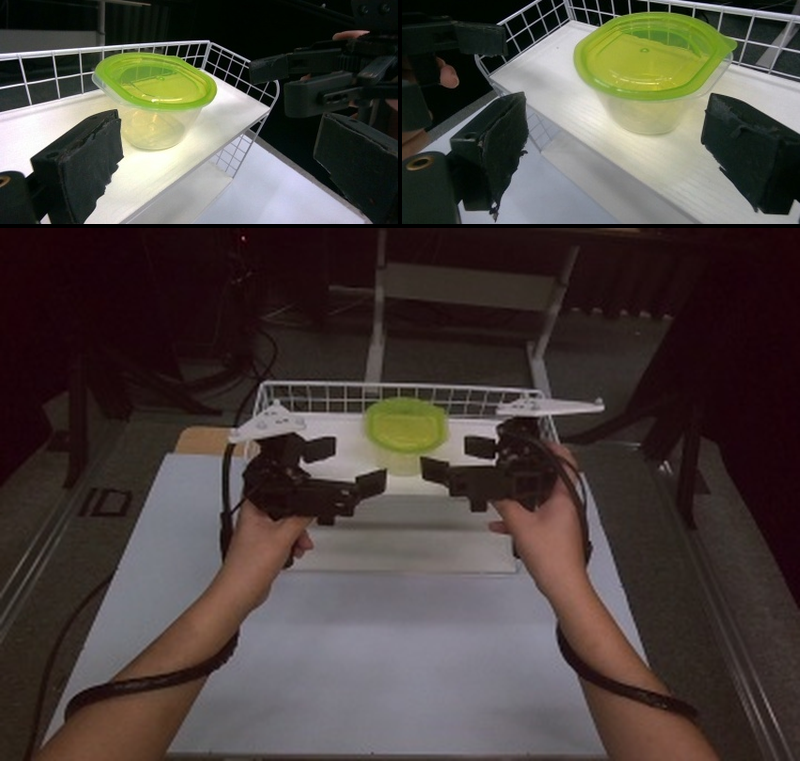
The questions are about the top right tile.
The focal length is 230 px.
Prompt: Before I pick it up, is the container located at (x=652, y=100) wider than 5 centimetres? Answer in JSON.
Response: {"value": true}

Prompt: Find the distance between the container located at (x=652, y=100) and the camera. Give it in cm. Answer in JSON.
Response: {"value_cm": 13.4}

